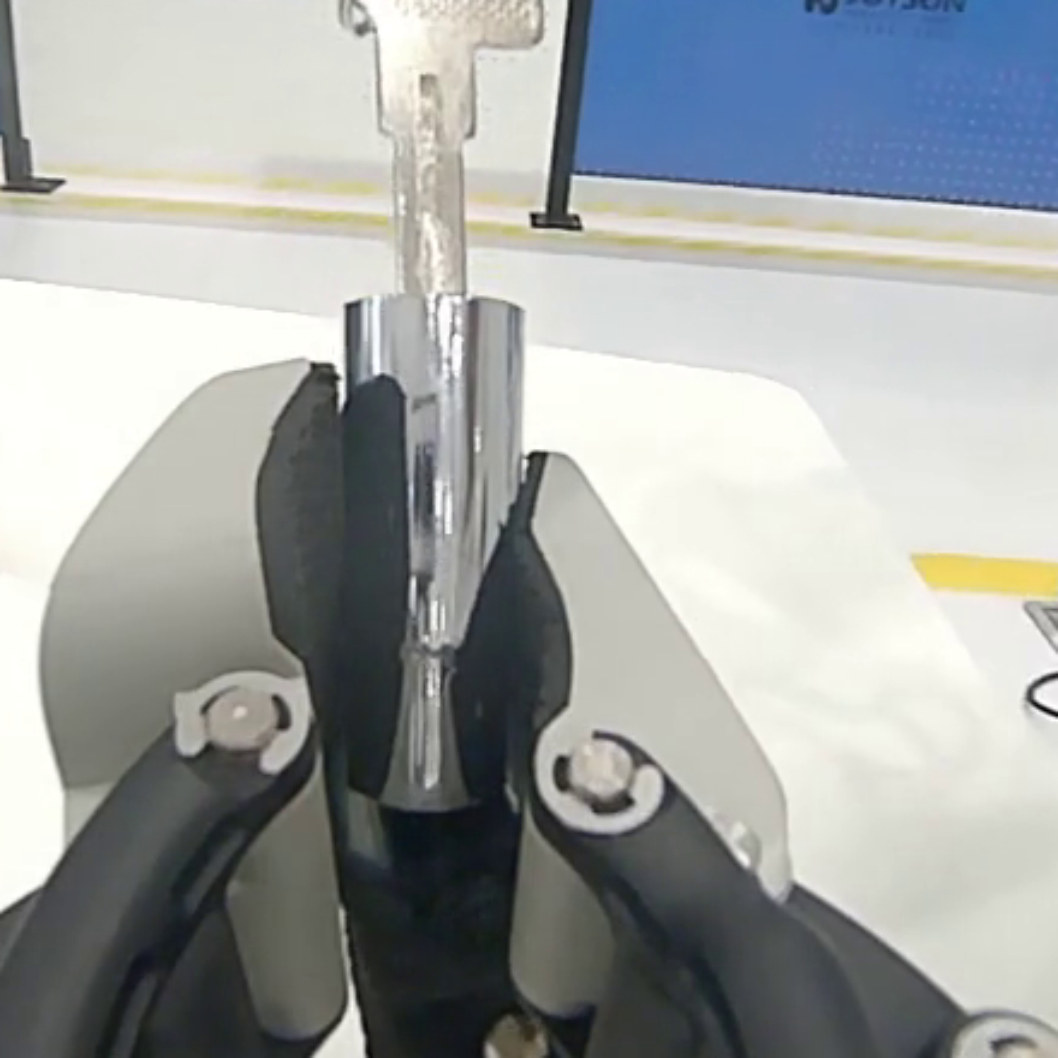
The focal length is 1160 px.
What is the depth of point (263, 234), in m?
2.82
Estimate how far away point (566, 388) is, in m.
0.56
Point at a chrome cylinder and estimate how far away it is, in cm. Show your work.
Pixel: (443, 364)
Edges: (435, 296), (435, 809)
Size in the image = 809 - 296 = 513 px
Actual size ≈ 5.3 cm
Distance = focal length · actual size / size in the image = 1160 · 5.3 / 513 = 12.0 cm
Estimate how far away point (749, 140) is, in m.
2.92
